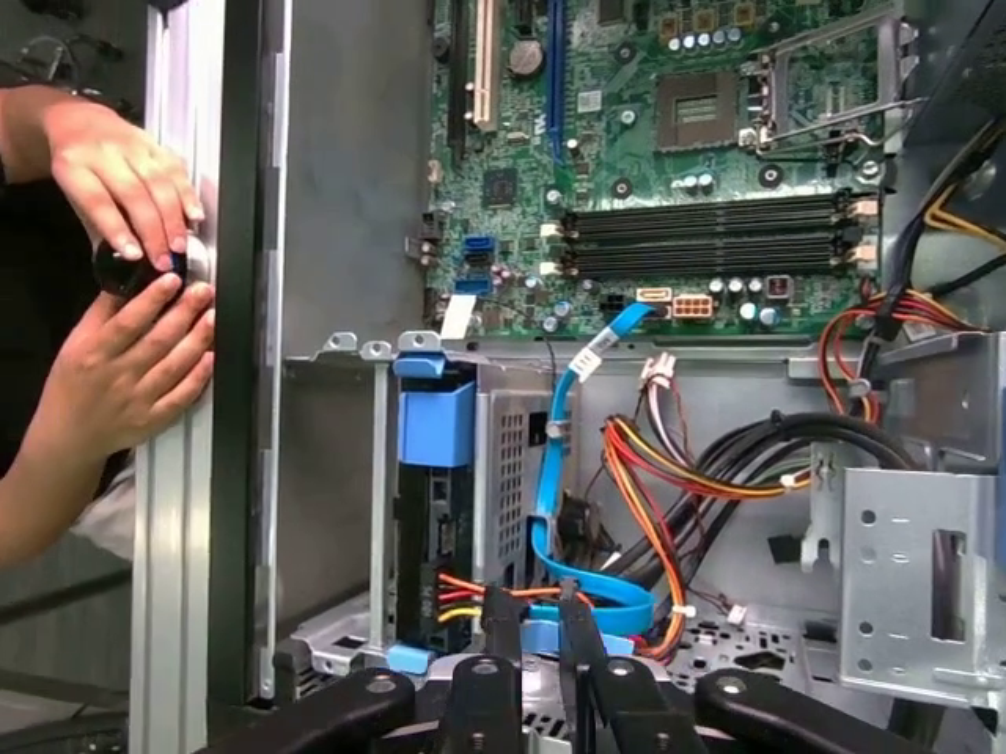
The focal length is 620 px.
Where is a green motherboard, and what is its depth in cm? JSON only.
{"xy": [645, 203], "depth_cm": 33.3}
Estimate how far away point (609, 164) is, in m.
0.341
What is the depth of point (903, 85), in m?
0.267
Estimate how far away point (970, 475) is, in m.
0.159
